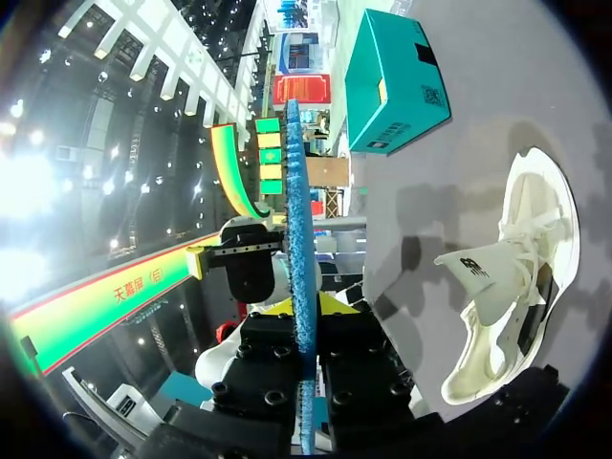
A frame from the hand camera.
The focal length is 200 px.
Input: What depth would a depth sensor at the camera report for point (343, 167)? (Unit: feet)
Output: 14.3 ft
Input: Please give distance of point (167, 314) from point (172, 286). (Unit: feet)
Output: 3.1 ft
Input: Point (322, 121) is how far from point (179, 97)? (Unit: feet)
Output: 16.5 ft
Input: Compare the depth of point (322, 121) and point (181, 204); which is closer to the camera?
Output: point (181, 204)
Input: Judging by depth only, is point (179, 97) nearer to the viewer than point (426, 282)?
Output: no
